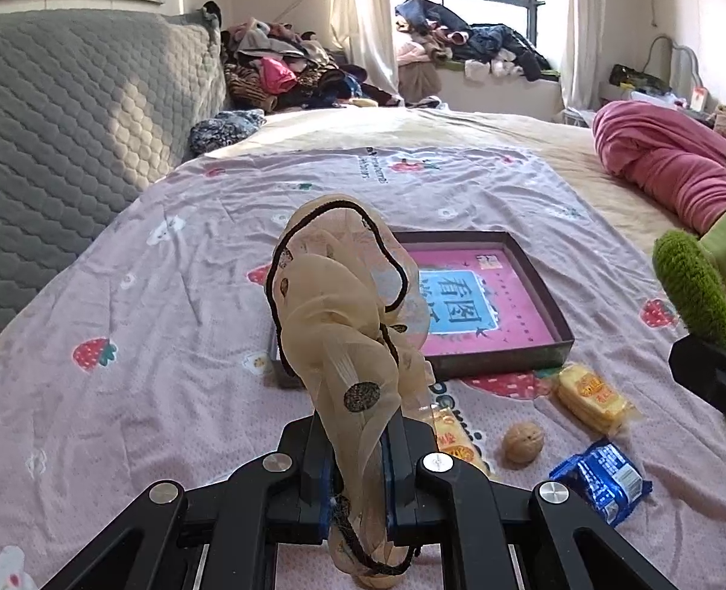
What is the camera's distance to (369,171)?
780 mm

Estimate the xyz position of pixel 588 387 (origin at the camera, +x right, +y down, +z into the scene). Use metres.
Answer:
(0.204, 0.084, 0.286)

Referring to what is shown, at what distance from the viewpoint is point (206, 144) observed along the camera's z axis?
111.3 centimetres

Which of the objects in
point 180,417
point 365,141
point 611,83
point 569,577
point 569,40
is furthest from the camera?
point 611,83

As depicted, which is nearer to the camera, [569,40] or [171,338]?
[171,338]

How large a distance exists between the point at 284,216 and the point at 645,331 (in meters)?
0.564

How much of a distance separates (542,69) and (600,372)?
307.5 centimetres

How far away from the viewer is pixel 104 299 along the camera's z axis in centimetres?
43.3

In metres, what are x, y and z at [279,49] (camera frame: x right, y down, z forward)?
(-0.437, -1.291, 1.613)

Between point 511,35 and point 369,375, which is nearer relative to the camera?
point 369,375

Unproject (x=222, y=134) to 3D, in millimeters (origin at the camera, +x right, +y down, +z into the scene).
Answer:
(-481, -548, 1125)

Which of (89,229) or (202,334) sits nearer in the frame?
(202,334)

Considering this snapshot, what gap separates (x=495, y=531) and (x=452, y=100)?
116.96 inches

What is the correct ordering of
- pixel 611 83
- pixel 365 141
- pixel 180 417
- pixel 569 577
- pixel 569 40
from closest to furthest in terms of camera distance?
pixel 569 577
pixel 180 417
pixel 365 141
pixel 569 40
pixel 611 83

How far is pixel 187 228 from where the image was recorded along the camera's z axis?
0.593 m

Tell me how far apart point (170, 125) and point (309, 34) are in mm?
1570

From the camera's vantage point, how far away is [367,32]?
6.691ft

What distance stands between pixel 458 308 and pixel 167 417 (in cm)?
33.2

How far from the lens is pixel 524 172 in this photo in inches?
30.41

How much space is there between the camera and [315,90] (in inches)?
66.17

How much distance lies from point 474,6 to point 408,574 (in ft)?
12.383

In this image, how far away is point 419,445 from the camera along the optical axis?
0.289 feet

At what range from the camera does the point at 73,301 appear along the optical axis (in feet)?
1.392
